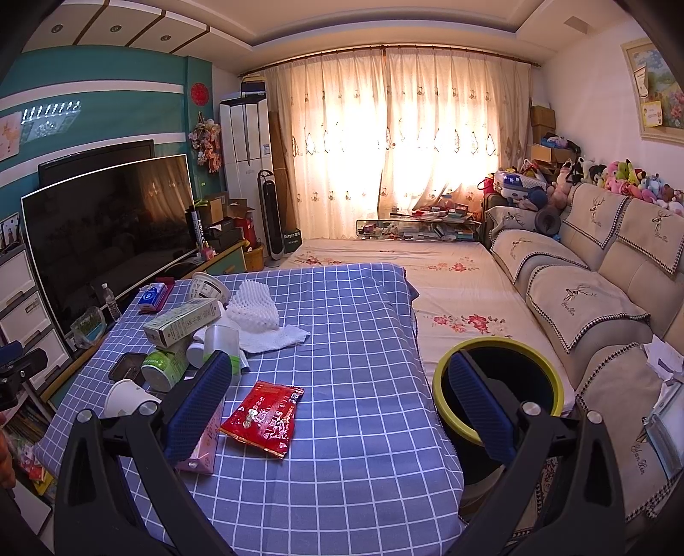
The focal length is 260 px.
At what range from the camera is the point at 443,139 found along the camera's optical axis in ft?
7.663

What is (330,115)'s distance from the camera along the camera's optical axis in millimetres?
2489

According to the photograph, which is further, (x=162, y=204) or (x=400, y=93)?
(x=400, y=93)

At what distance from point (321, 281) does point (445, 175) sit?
2.542 m

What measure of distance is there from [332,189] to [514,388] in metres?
2.779

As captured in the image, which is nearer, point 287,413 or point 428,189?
point 287,413

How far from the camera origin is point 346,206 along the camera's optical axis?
113.96 inches

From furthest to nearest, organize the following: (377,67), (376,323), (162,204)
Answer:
(377,67) → (162,204) → (376,323)

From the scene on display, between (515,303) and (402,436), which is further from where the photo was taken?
(515,303)

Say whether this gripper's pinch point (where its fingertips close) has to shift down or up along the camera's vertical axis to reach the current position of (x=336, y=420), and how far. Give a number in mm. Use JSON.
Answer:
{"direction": "down", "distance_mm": 123}

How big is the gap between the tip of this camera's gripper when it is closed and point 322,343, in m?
0.272

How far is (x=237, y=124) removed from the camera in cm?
219.9

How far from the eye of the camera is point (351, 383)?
12.54 inches

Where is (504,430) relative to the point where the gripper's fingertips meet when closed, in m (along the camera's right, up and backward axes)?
(0.050, -0.010, 0.069)

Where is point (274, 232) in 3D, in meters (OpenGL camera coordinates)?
(-0.675, 0.483, -2.618)

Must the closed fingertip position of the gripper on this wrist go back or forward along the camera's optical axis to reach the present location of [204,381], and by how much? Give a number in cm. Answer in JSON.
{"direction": "back", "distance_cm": 4.7}

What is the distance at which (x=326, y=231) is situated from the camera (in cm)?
305.7

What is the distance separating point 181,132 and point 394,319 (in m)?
2.607

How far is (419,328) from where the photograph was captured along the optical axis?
1239 millimetres

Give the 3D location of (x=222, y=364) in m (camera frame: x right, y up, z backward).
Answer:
(-0.048, -0.034, -0.096)

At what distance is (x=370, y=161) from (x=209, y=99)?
191.3 cm

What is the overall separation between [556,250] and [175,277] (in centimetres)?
261.1

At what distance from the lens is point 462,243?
234.3 cm

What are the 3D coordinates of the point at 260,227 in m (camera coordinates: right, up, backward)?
(-0.823, 0.542, -2.594)

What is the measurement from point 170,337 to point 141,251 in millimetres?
1731

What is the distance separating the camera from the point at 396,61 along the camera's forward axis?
6.678 ft

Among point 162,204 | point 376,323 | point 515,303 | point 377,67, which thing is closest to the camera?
point 376,323
